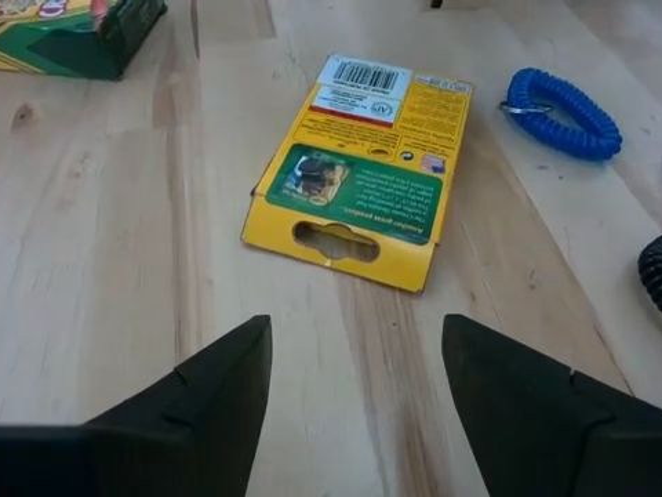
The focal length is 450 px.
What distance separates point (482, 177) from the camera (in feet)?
0.624

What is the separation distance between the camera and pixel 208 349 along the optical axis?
0.083m

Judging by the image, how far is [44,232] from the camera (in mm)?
166

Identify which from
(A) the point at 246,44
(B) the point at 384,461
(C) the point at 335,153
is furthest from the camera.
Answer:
(A) the point at 246,44

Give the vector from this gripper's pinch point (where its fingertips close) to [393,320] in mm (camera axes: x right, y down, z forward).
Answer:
(13, 4, 40)

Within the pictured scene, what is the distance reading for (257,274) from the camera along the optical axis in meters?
0.158

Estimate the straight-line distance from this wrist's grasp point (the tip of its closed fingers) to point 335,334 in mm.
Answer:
38

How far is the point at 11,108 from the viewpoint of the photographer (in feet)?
0.676

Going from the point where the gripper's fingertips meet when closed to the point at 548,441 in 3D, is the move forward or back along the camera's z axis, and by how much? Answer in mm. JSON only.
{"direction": "back", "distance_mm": 42}

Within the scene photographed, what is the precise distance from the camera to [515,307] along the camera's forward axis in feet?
0.505

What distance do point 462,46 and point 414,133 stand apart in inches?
3.60

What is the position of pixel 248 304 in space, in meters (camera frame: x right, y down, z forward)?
(-0.028, 0.019, 0.151)

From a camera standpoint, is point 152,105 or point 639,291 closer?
point 639,291

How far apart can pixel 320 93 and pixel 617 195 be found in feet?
0.437

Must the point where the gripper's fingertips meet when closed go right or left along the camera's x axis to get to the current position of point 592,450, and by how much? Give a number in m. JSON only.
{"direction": "right", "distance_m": 0.027}

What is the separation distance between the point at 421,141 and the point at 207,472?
0.156 metres

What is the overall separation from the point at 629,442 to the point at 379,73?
191mm

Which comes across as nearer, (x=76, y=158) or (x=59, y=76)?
(x=76, y=158)

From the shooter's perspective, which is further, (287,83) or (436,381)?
(287,83)

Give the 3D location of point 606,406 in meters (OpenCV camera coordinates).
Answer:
(0.039, 0.023, 0.064)

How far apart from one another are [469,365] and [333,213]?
0.085m

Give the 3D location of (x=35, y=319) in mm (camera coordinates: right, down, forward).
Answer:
(-99, 24, 146)

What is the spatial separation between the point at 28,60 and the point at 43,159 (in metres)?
0.065

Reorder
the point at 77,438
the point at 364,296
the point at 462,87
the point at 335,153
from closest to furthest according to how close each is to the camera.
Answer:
the point at 77,438
the point at 364,296
the point at 335,153
the point at 462,87

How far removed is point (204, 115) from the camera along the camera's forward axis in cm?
20.6

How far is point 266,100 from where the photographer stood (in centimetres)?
21.4

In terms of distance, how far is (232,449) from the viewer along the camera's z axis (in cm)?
7.3
